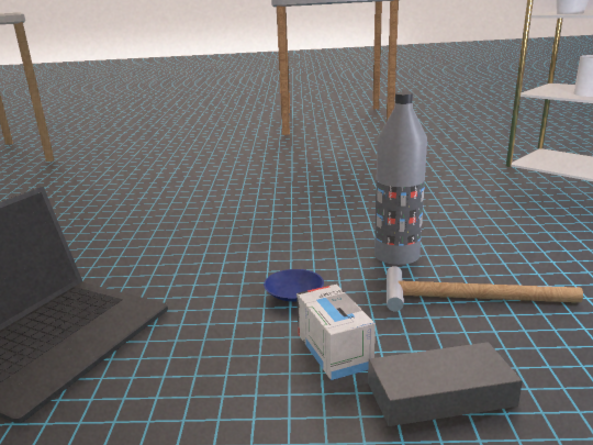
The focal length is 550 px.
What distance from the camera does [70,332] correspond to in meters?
0.857

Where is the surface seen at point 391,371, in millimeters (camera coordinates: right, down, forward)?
(120, 189, 697)

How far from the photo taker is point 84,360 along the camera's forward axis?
2.580 feet

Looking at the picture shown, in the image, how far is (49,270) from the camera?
3.143ft

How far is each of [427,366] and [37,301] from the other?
0.654 m

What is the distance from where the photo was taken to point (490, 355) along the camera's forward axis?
2.369 ft

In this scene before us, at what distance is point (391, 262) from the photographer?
41.77 inches

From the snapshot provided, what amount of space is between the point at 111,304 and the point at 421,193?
58.3 centimetres

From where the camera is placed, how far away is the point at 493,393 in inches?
26.53

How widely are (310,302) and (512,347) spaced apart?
30.0cm

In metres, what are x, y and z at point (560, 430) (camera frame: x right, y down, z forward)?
(0.311, 0.245, 0.651)

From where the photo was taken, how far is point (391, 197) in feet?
3.324

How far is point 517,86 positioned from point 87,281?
1188 millimetres

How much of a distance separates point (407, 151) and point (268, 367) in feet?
1.472

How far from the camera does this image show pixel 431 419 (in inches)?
26.42

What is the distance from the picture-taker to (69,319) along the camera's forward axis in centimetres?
89.3

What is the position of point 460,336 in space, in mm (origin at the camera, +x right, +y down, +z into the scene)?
(247, 172, 833)
